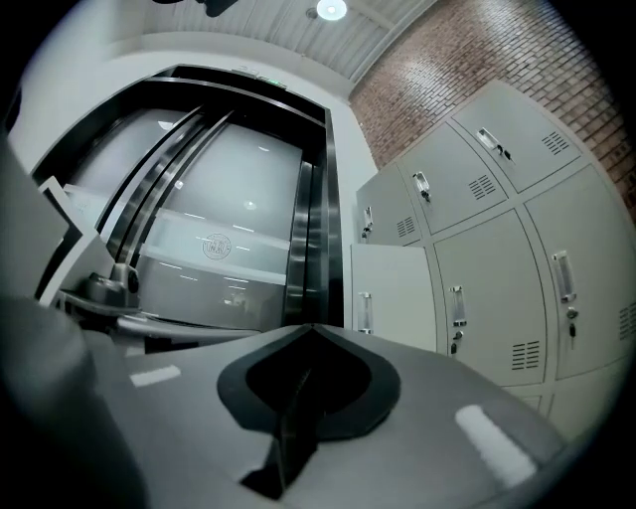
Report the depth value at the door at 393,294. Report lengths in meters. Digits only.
0.384
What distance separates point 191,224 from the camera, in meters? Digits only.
0.586
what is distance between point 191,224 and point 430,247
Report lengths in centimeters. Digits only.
98.7
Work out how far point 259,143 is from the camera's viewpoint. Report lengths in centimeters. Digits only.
96.9
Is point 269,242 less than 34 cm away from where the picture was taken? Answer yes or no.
No.
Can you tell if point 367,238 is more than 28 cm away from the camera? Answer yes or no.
Yes.
